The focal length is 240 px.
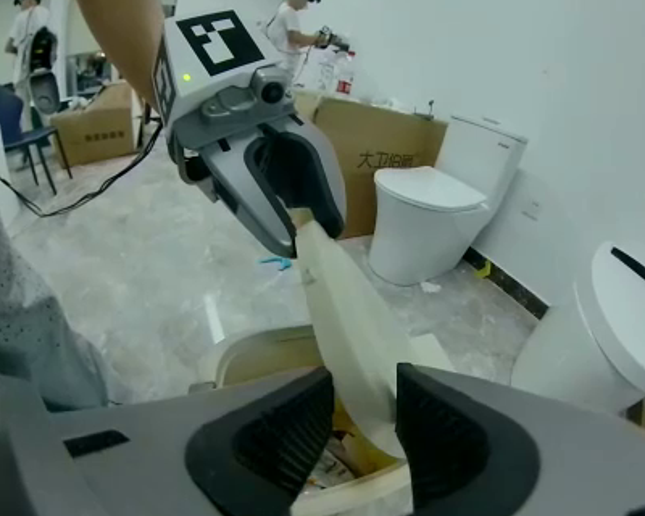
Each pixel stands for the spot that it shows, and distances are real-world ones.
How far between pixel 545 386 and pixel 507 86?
1290 millimetres

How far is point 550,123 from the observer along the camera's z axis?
697mm

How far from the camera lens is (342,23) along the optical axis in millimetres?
1723

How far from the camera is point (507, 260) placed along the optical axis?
104.2cm

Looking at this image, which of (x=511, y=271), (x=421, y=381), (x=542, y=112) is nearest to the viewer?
(x=421, y=381)

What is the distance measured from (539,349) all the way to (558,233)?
59.6cm

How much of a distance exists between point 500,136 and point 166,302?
144.1 cm

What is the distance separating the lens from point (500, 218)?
3.373 ft

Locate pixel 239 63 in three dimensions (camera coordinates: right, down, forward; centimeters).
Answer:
(-6.5, -13.8, 14.7)

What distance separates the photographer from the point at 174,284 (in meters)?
0.889

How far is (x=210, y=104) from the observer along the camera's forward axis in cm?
15.4

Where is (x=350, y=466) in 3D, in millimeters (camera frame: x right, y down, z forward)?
(42, 427, 413)

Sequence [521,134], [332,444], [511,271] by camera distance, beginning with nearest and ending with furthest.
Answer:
[332,444] → [521,134] → [511,271]

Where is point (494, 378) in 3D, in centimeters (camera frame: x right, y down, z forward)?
(59.6, 44.4, 69.4)

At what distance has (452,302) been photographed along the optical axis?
38.73 inches

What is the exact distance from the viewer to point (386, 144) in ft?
3.383

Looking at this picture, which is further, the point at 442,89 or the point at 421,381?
the point at 442,89

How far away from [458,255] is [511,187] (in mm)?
437

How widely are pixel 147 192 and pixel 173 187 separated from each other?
6.56 inches

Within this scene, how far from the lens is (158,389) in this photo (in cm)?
59.0

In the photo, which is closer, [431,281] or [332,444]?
[332,444]

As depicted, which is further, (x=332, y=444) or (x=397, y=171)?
(x=397, y=171)

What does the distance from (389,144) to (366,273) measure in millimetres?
612
